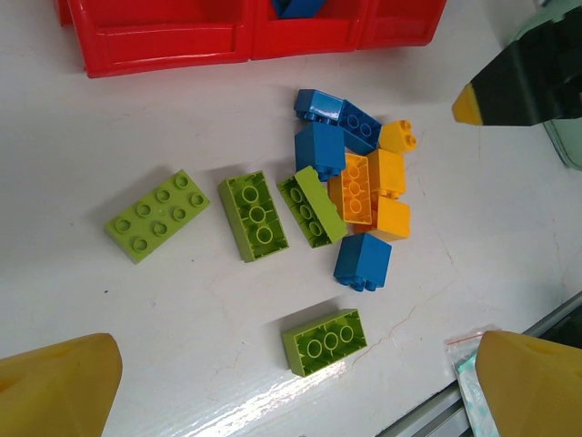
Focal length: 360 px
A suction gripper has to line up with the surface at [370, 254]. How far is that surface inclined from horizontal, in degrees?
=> 1 degree
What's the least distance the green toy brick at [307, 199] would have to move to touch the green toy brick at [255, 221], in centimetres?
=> 2.0 cm
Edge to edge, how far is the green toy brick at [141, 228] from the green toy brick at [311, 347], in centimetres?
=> 10.9 cm
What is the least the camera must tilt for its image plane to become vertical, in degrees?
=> 59 degrees
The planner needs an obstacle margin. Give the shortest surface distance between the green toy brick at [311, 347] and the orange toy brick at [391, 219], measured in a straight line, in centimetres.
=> 6.6 cm
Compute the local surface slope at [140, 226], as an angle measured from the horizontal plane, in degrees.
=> 1 degree
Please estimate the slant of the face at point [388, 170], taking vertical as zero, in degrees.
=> 88 degrees
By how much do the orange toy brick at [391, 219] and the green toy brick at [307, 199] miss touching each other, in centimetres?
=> 3.1 cm
